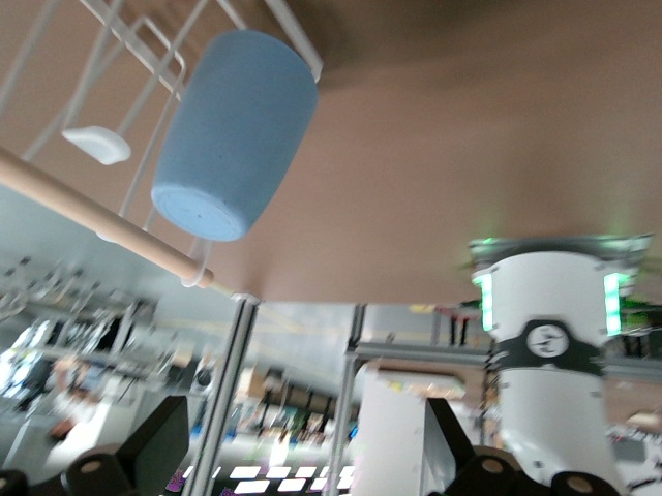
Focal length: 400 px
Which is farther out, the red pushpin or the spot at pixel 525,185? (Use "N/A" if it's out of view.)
N/A
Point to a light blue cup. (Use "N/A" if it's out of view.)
236,134
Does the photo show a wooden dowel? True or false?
true
